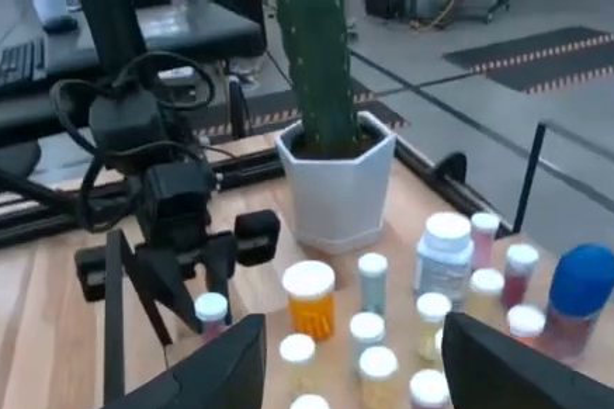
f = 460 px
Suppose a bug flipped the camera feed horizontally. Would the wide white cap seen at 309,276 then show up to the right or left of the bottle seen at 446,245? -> right
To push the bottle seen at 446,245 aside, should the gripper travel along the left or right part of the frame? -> right
